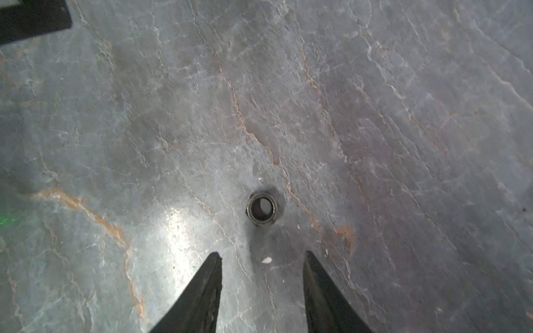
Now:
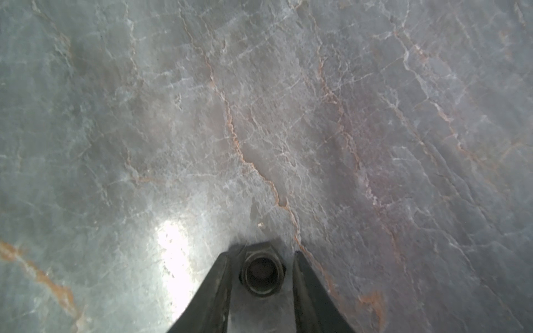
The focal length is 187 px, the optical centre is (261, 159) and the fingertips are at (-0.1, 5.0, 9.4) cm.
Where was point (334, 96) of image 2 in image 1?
[314, 82]
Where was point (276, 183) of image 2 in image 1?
[271, 148]
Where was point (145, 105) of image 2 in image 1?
[171, 92]
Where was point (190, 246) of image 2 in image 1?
[208, 195]
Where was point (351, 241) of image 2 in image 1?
[328, 188]
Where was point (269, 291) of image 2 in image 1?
[267, 220]
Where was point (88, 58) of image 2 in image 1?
[126, 57]
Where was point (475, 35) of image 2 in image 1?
[423, 32]
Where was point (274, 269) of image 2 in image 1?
[271, 206]
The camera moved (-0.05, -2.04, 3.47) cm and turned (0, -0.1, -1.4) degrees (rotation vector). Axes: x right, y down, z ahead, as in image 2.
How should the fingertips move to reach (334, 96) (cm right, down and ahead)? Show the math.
Match in image 1: (314, 82)
Lens distortion: small
Corrected for the turn = (314, 82) rotated by (0, 0.1, 1.4) degrees = (316, 83)
Shift in x = 316 − 334 = -18 px
Pixels from centre = 316 − 261 = 55 px
Depth = (focal length × move right − pixels from centre × move ahead) / shift = (187 × (-0.05) − 55 × 3.47) / (-18) = (-9.35 − 190.85) / (-18) = -200.2 / (-18) = 11.1 cm
Right of the camera ≈ 4.3 cm
Down from the camera ≈ -3.5 cm
From the fingertips = (right, down, depth) − fingertips = (4.3, -3.5, 11.1) − (-0.1, 5.0, 9.4) = (4.4, -8.5, 1.7) cm
Between the fingers? no
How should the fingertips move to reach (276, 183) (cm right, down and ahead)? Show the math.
Match in image 1: (271, 148)
Lens distortion: small
Corrected for the turn = (271, 148) rotated by (0, 0.1, 1.4) degrees = (272, 148)
Shift in y = 148 − 183 = -35 px
Pixels from centre = 148 − 159 = -11 px
Depth = (focal length × move down − pixels from centre × move ahead) / shift = (187 × (-2.04) − (-11) × 3.47) / (-35) = (-381.48 − (-38.17)) / (-35) = -343.31 / (-35) = 9.8 cm
Right of the camera = (x − centre x) × depth / focal length = (276 − 261) × 9.8 / 187 = 0.8 cm
Down from the camera = (y − centre y) × depth / focal length = (183 − 159) × 9.8 / 187 = 1.3 cm
From the fingertips = (right, down, depth) − fingertips = (0.8, 1.3, 9.8) − (-0.1, 5.0, 9.4) = (0.9, -3.7, 0.4) cm
Between the fingers? no
